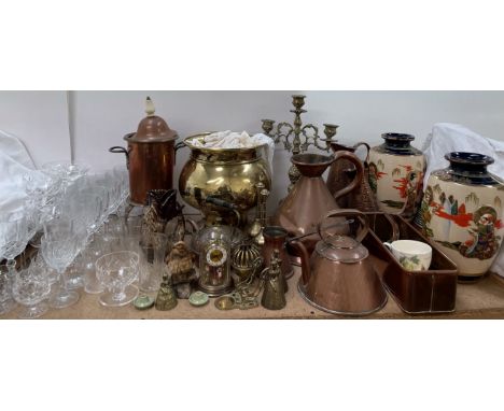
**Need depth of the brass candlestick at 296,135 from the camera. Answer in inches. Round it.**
91 in.

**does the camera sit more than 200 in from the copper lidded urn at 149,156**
No.

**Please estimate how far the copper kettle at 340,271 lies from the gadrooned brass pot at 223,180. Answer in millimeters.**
477 mm.

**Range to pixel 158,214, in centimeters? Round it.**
210 cm.

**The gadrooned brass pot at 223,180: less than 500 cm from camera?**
Yes.

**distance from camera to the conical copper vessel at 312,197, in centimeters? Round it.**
211 cm.

